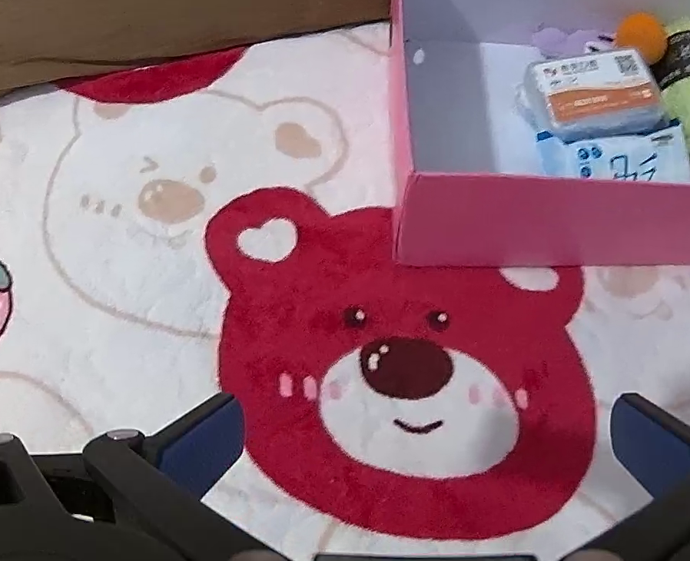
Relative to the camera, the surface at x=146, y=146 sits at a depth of 40.5 centimetres.
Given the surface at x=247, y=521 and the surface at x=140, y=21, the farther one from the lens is the surface at x=140, y=21.
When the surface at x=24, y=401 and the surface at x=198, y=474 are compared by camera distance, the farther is the surface at x=24, y=401.
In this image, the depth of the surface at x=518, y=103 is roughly 39.5 centimetres.
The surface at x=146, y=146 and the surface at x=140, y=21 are 10.2 centimetres apart.
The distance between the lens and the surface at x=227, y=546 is 6.7 centimetres.
